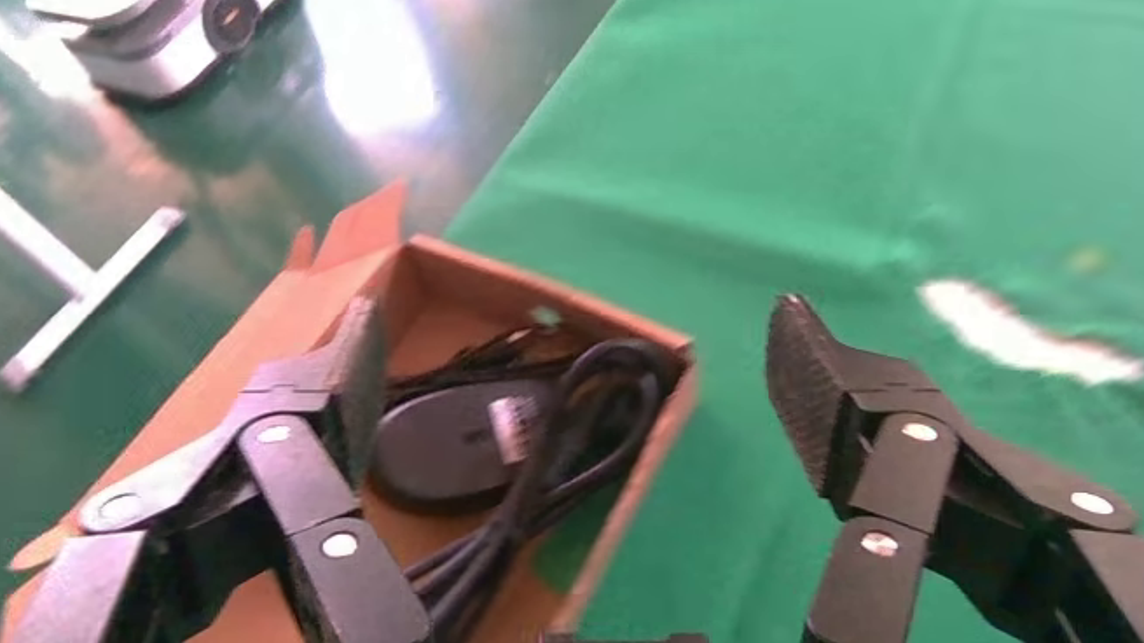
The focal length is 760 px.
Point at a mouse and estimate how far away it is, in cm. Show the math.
Pixel: (449, 437)
Edges: (456, 386), (470, 508)
Size in the image = √((470 − 456)² + (508 − 386)²) = 123 px
True size ≈ 6.4 cm
Distance from the camera = focal length × true size / size in the image = 760 × 6.4 / 123 = 39.5 cm
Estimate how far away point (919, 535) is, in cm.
9.0
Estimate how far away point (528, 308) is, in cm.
41.1
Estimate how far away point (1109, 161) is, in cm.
41.2
